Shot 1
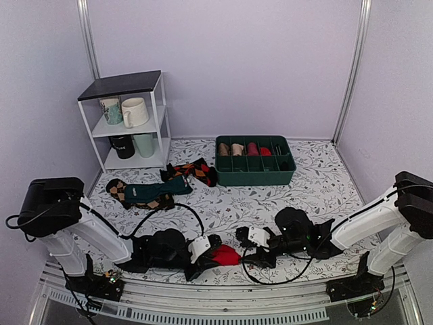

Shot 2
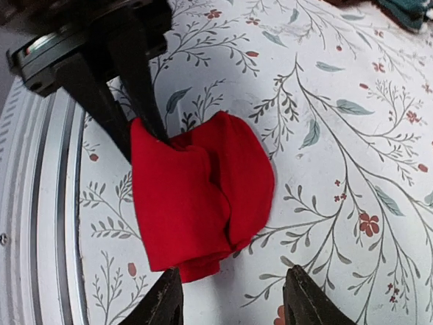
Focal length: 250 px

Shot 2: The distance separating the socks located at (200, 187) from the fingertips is 48 millimetres.
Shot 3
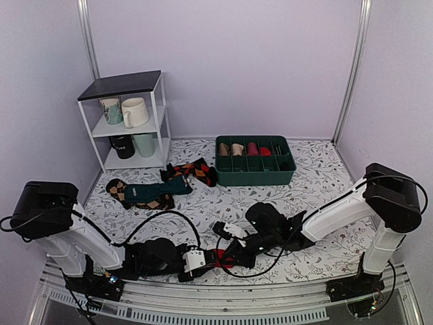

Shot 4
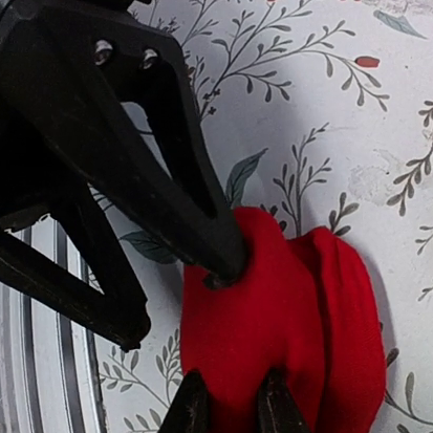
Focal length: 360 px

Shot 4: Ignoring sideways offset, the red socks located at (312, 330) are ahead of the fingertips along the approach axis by 7 millimetres.
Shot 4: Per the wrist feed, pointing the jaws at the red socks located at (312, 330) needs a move up.
